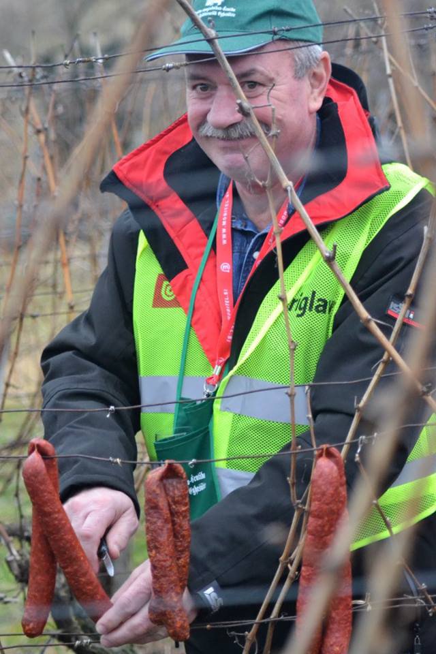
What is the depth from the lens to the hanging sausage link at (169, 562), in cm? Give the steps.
Edges: (172, 461), (172, 639)
Real size across the line of sight ≈ 20.6 cm
Size in pixels = 639 - 461 = 178 px
Focal length ≈ 2280 px
Distance = focal length × real size / size in pixels = 2280 × 20.6 / 178 = 263.9 cm
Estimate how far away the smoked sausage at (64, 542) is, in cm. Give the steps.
Edges: (40, 440), (39, 635)
Real size across the line of sight ≈ 22.9 cm
Size in pixels = √((40 - 39)² + (635 - 440)²) = 195 px
Distance = focal length × real size / size in pixels = 2280 × 22.9 / 195 = 267.8 cm
